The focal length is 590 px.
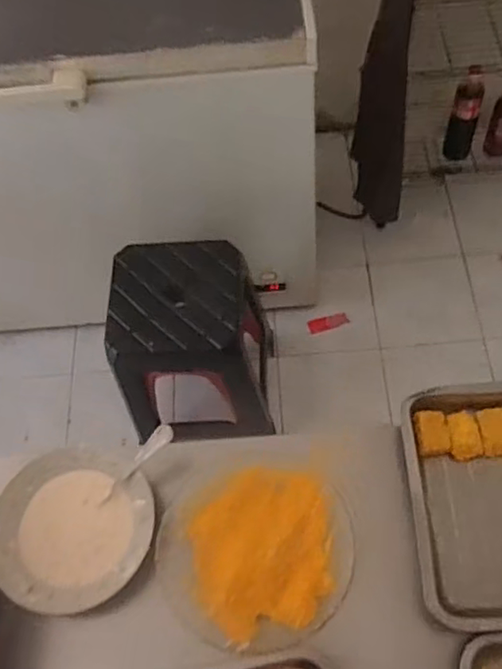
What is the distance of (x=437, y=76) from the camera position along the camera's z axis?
1.58m

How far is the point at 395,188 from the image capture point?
65.67 inches

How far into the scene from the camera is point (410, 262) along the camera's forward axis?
1.86 metres

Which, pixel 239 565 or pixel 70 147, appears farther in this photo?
pixel 70 147

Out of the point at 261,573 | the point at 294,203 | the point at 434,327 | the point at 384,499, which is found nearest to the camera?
the point at 261,573

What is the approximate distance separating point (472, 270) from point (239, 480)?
52.46 inches

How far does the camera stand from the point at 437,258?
1.86 metres

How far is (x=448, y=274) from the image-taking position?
1825 mm

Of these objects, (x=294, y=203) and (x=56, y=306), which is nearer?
(x=294, y=203)

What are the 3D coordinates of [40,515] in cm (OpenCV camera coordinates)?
(-25.6, 22.5, 72.5)

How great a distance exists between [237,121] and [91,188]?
1.477ft

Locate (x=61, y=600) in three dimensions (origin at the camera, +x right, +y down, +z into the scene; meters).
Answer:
(-0.216, 0.307, 0.666)

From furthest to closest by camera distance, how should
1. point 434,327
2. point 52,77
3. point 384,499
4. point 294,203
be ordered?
1. point 434,327
2. point 294,203
3. point 52,77
4. point 384,499

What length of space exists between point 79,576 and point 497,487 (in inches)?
20.29

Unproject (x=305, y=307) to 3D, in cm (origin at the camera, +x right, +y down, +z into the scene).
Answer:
(16.7, -7.4, 177.6)

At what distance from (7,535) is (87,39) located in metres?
1.52

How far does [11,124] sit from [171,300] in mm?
608

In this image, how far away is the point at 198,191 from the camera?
5.190 ft

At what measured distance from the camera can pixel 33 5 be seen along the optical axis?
1.72 m

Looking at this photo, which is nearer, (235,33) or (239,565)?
(239,565)

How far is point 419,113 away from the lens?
172.7cm

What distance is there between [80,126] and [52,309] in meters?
0.57

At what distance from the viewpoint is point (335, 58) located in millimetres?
1732
